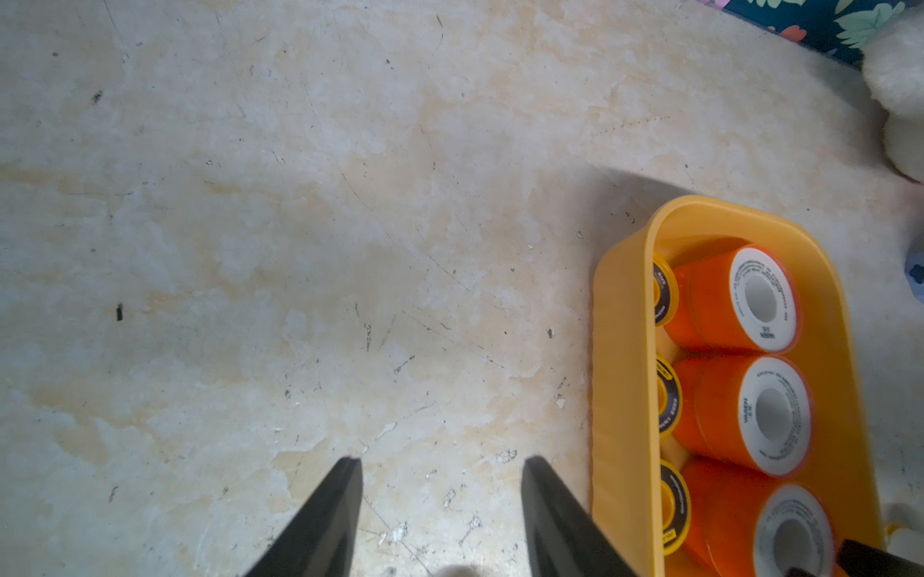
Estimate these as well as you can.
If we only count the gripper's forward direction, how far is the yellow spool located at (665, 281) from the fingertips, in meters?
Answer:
Roughly 0.142 meters.
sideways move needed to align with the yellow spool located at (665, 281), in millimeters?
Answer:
152 millimeters right.
